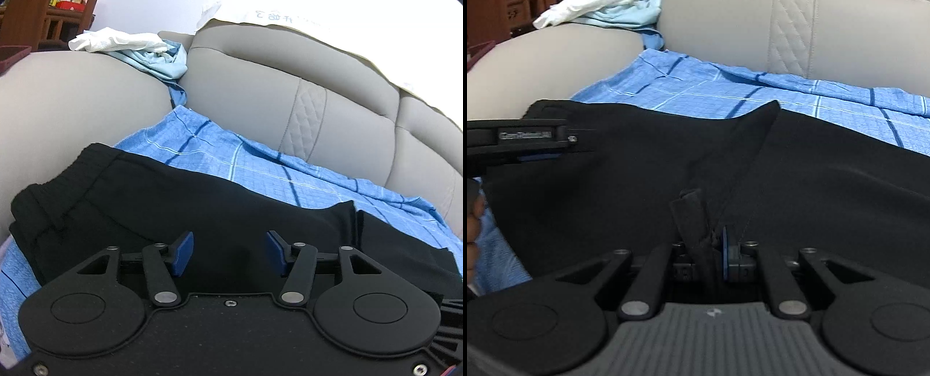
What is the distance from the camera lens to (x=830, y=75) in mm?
431

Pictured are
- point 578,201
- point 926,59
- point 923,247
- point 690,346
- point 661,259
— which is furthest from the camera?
point 926,59

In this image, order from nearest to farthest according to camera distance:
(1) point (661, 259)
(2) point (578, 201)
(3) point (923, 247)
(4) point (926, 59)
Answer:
(1) point (661, 259), (3) point (923, 247), (2) point (578, 201), (4) point (926, 59)

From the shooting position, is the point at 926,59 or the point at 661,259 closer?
the point at 661,259

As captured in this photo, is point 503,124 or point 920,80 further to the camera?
point 920,80

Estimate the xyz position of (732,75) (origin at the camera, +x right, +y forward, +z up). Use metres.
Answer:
(0.065, 0.502, 0.223)

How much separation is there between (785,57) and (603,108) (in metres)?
0.360

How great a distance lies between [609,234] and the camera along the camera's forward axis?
0.641ft

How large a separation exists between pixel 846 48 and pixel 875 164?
346mm

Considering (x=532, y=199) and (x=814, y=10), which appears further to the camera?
(x=814, y=10)

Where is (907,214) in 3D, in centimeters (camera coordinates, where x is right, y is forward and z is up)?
(14.2, 14.3, -2.2)

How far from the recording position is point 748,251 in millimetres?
100

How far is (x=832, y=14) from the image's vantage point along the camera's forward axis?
0.386m

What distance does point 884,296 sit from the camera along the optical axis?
5.3 centimetres

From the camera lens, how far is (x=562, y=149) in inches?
7.09

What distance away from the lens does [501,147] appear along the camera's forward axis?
0.424 feet

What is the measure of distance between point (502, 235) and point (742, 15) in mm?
559

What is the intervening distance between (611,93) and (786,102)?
0.324 meters

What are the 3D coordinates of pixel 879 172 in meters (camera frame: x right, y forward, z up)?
(0.142, 0.178, 0.009)

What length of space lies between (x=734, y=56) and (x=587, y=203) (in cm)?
44.1

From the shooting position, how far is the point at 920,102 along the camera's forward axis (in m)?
0.320

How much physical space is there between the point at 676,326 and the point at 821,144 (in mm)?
202

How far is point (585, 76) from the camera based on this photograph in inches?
17.71
